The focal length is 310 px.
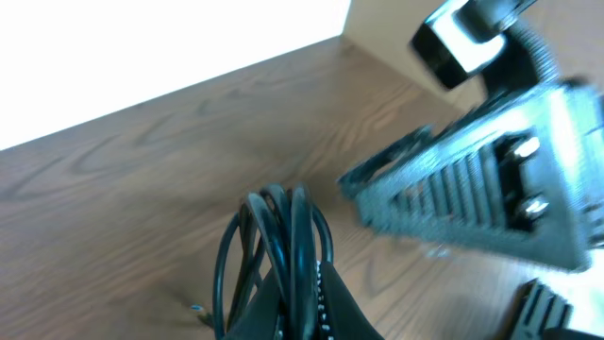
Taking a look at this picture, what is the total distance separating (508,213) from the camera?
0.365ft

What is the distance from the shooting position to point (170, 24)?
568 millimetres

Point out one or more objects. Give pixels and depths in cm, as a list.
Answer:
- blue-tipped plug (195, 307): 39.8 cm

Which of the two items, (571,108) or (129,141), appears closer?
(571,108)

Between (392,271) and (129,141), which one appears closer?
(392,271)

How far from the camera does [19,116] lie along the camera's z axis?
19.13 inches

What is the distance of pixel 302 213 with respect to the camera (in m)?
0.085

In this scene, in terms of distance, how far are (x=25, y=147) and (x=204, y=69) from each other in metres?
0.355

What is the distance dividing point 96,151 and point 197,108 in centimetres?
20.3

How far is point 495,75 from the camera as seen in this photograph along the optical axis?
0.562 feet

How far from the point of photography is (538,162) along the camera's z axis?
0.343 feet

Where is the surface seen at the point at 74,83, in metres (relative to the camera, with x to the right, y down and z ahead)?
(-0.389, -0.147, 0.513)

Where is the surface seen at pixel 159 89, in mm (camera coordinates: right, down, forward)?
(-301, -169, 637)

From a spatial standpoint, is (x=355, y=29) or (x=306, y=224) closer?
(x=306, y=224)

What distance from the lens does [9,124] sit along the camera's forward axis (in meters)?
0.484

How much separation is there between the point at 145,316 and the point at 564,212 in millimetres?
434

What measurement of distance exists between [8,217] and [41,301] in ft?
0.483

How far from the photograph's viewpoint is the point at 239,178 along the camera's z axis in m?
0.543
